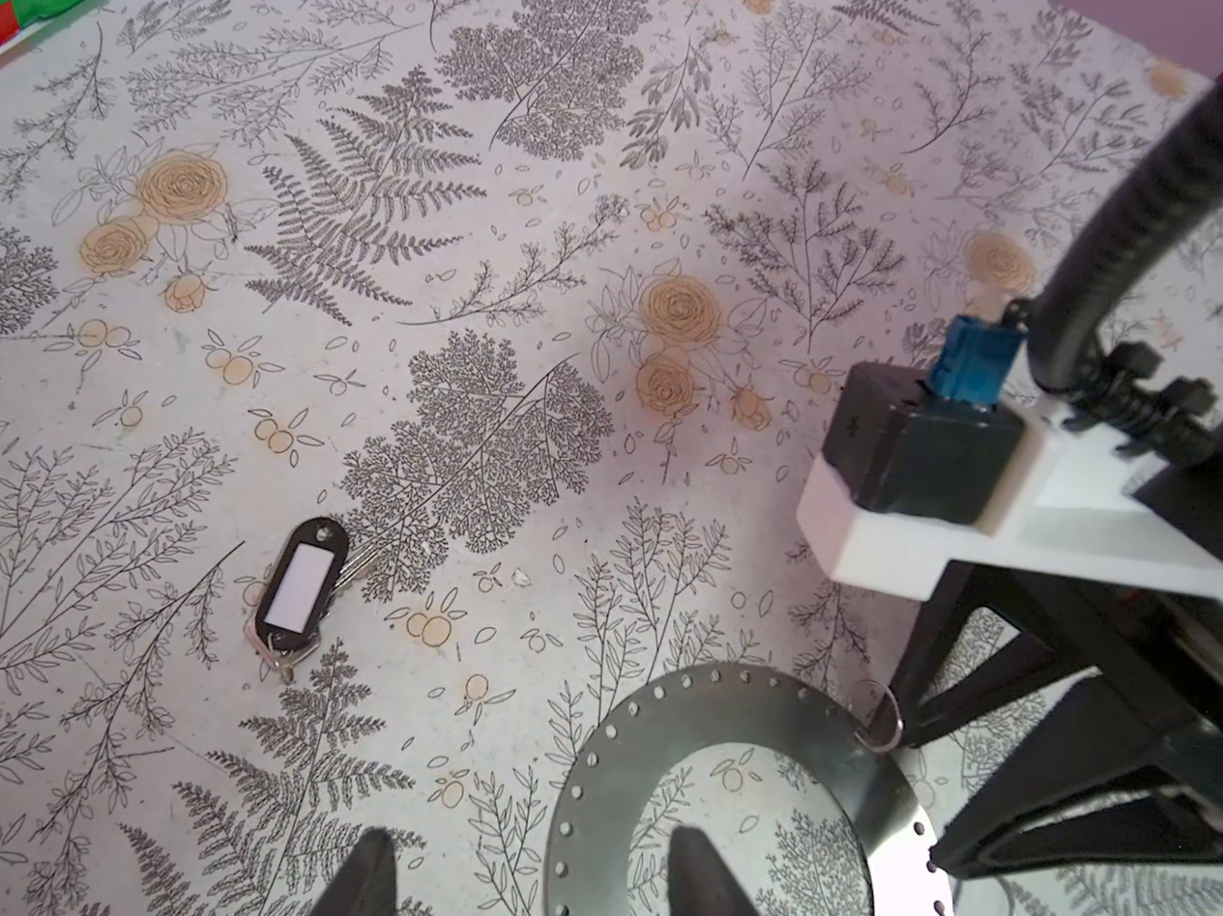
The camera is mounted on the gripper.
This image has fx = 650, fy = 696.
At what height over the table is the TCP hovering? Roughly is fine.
~5 in

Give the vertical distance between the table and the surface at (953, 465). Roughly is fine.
~5 in

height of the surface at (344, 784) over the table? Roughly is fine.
~0 in

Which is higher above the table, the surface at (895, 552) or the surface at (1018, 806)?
the surface at (895, 552)

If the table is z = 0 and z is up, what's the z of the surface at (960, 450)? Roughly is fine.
~5 in

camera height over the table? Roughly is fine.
~10 in

